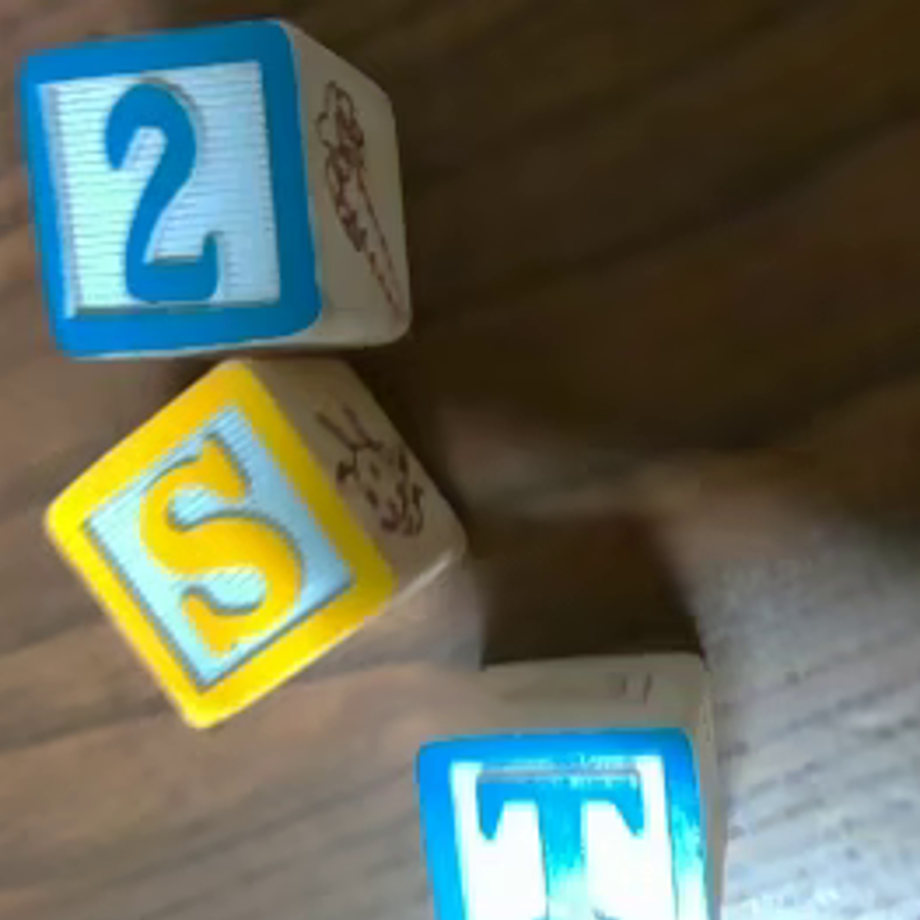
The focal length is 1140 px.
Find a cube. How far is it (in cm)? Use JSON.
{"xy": [257, 522], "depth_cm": 12.0}
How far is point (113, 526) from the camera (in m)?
0.12
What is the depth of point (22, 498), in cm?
15.7
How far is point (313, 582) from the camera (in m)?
0.12
